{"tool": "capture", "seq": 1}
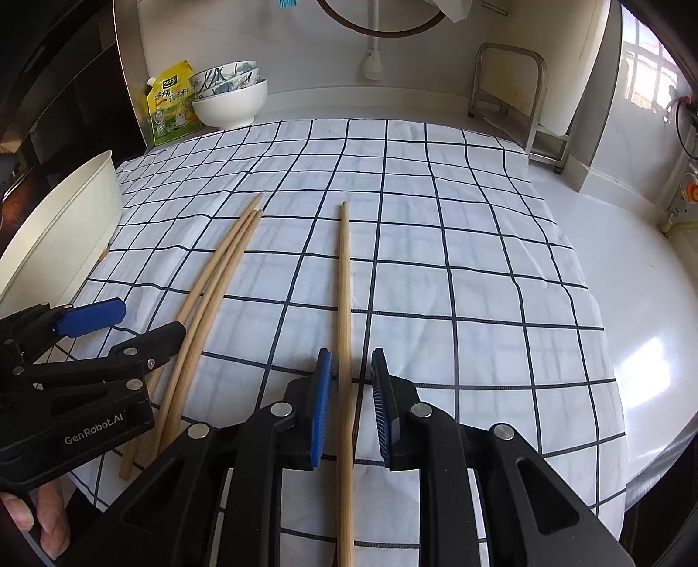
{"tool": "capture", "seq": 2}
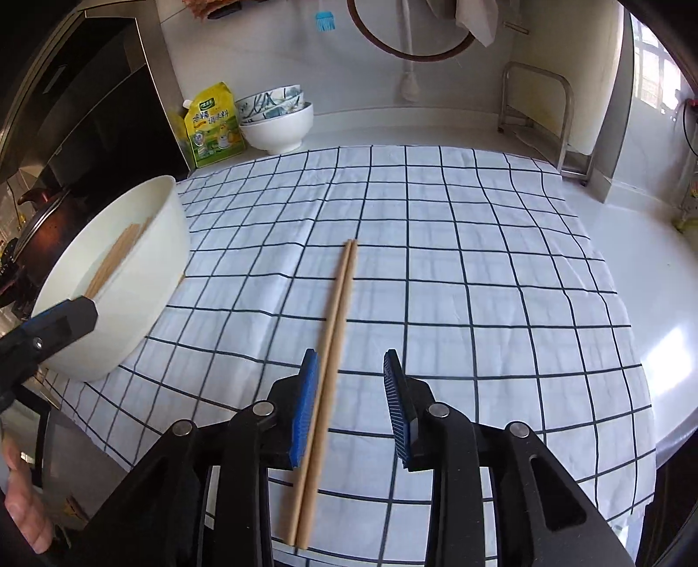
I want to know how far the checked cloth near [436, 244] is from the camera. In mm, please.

The camera is 226 millimeters from the checked cloth near [436, 244].

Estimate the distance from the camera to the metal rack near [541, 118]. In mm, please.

272 millimeters from the camera.

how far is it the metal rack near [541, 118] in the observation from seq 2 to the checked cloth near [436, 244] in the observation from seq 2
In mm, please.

Roughly 334 millimeters.

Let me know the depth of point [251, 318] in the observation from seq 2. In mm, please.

Depth: 199 millimeters.

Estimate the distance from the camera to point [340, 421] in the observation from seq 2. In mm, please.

Close to 147 millimeters.

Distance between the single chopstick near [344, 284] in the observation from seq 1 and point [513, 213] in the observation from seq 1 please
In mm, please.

They're about 166 millimeters apart.

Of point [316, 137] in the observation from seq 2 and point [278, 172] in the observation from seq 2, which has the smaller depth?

That would be point [278, 172] in the observation from seq 2.

